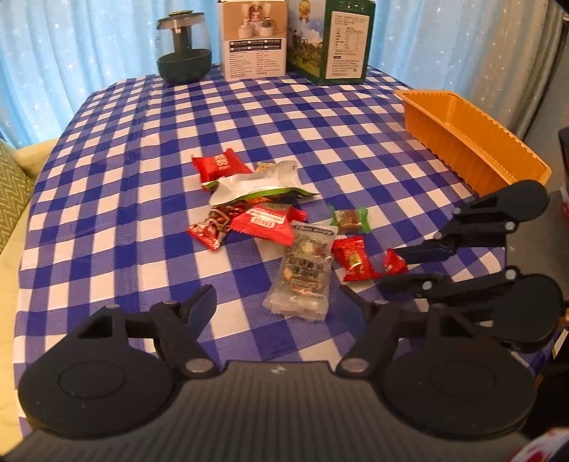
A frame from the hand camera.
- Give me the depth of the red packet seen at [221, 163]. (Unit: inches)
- The estimated depth of the red packet seen at [221, 163] from the camera is 10.5 inches.
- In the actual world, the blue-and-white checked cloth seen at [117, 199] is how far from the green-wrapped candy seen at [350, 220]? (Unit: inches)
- The 3D distance between the blue-and-white checked cloth seen at [117, 199] and the green-wrapped candy seen at [350, 220] comes to 9.9 inches.
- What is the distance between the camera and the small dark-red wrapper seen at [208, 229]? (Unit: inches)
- The camera sees the small dark-red wrapper seen at [208, 229] at a depth of 8.9 inches.
